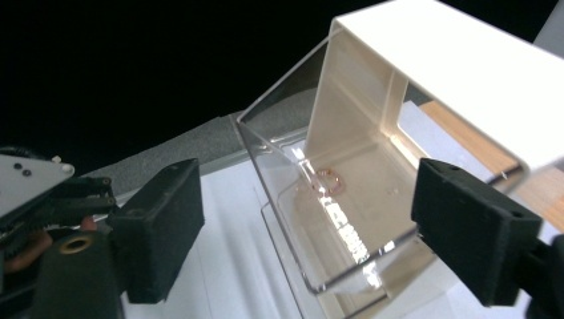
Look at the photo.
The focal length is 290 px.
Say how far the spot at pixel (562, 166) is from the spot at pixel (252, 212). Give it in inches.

12.5

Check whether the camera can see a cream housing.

Yes.

